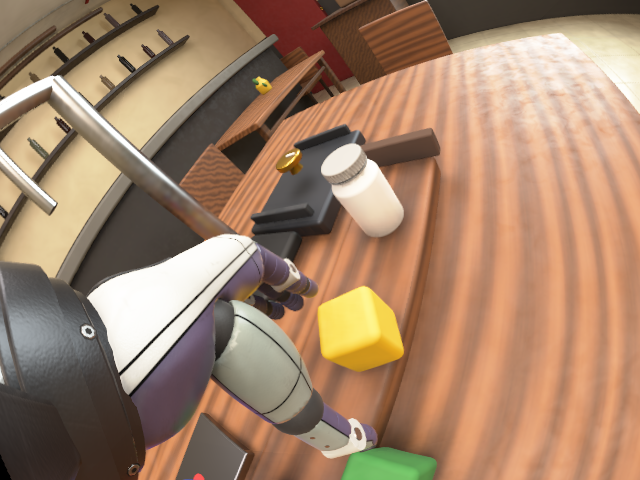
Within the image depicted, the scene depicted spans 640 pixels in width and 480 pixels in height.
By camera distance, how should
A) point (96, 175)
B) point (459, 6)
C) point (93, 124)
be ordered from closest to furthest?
point (93, 124) < point (96, 175) < point (459, 6)

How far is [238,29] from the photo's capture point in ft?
10.492

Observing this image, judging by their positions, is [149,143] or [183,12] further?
[183,12]

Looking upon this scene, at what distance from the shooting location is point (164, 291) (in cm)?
6.1

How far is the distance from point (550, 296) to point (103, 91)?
3.432 meters

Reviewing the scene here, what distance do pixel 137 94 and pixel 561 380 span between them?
3.487 metres

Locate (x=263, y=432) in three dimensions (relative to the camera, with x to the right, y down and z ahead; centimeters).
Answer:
(-7.7, 26.3, 30.3)

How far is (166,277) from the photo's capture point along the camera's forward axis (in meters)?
0.066

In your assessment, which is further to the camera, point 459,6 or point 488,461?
point 459,6

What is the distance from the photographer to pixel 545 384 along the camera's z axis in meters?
0.162

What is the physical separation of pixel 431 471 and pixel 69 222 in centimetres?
291.2

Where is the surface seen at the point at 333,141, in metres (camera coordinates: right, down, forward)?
(0.030, -0.220, 0.583)

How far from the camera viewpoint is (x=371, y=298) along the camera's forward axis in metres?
0.218

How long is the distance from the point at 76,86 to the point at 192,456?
3272mm

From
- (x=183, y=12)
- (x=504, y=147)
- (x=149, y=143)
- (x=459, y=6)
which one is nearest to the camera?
(x=504, y=147)

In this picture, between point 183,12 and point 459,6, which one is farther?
point 183,12

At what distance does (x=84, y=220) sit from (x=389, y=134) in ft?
8.891

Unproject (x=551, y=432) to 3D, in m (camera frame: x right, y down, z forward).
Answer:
(0.200, 0.167, 0.132)

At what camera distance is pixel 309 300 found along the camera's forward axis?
403mm

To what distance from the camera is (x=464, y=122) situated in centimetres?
42.2

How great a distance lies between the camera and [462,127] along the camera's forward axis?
0.418 m

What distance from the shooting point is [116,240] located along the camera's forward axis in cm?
141.8

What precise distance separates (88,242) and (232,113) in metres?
1.566
